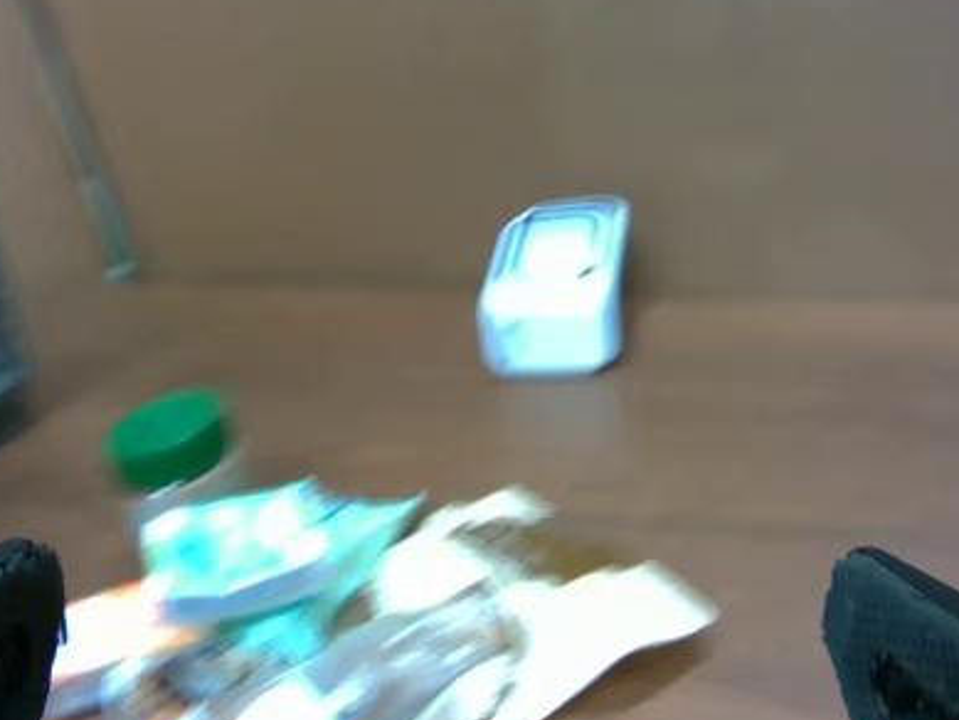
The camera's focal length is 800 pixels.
what sideways move puts the gripper in line with the green lid (m)? Return JSON. Count right as positive. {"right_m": -0.149}
Determine the axial distance between the fingertips and the green lid. Measure in m. Return JSON. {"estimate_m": 0.276}
